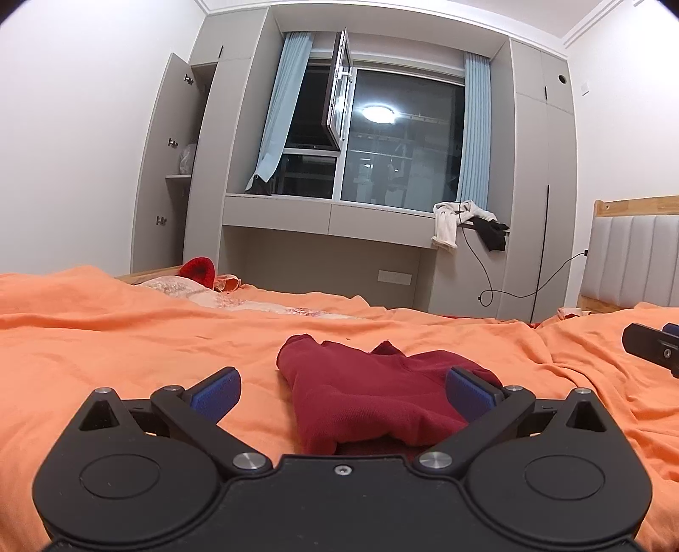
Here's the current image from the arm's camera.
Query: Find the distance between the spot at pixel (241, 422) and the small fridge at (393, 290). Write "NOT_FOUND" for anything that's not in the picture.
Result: NOT_FOUND
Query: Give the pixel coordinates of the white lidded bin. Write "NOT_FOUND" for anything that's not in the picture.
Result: NOT_FOUND
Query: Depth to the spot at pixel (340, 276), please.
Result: 254 cm.
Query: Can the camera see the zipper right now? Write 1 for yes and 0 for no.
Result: 0
